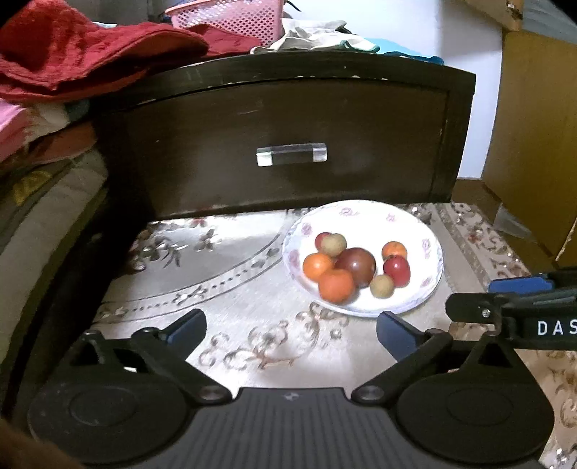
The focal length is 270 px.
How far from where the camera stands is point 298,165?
0.35m

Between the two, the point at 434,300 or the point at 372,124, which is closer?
the point at 434,300

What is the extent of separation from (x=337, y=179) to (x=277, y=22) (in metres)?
0.34

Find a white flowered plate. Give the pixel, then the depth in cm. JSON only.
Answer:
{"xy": [426, 248], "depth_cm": 28.4}

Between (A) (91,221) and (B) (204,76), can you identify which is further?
(A) (91,221)

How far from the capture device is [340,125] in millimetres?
313

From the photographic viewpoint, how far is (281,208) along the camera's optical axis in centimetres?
39.4

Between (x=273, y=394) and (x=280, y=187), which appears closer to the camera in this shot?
(x=273, y=394)

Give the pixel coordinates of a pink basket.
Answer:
[230, 18]

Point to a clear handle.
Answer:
(291, 154)

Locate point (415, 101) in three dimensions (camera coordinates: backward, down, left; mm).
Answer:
(-287, -197, -166)

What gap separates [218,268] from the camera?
1.038 ft

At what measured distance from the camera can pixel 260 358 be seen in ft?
0.75

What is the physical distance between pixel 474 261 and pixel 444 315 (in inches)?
4.16

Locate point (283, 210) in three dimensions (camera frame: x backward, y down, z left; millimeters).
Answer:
(-382, -58, 10)

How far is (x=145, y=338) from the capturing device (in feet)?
0.27

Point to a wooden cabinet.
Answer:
(537,137)

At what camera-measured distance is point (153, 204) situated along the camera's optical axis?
14.63 inches

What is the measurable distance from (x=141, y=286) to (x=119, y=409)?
29.1cm

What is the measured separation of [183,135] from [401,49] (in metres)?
0.45

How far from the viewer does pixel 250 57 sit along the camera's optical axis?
0.25 m
